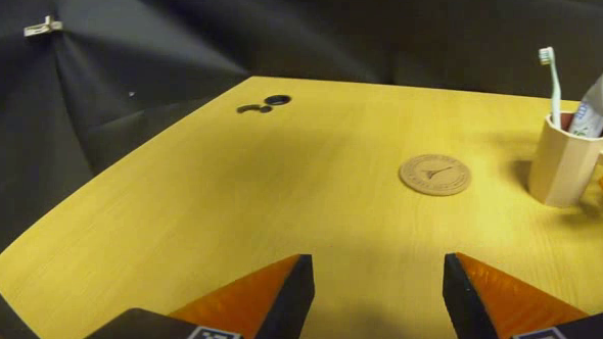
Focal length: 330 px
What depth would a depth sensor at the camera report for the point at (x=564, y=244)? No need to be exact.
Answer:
9 in
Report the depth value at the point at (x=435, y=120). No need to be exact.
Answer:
19 in
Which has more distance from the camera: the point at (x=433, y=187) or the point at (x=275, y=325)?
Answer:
the point at (x=433, y=187)
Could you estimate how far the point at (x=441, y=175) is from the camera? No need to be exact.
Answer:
14 in
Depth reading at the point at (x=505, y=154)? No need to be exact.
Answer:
15 in
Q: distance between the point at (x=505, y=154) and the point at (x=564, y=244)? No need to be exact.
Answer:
7 in
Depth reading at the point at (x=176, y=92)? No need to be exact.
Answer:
28 in
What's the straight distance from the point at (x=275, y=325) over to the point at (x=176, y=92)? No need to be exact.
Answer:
29 in
